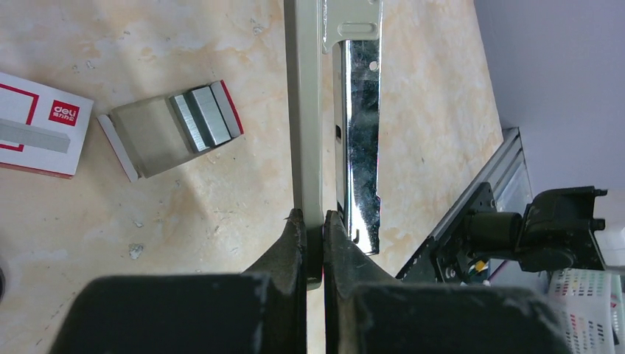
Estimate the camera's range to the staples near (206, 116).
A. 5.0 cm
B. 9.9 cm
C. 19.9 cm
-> C
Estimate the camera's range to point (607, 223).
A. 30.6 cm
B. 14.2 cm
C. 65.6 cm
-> A
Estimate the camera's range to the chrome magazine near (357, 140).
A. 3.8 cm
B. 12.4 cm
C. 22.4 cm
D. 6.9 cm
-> B
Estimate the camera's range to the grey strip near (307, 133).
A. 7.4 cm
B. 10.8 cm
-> B
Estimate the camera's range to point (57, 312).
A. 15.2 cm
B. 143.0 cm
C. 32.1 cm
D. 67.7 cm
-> A
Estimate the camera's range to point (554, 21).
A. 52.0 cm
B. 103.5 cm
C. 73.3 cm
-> A
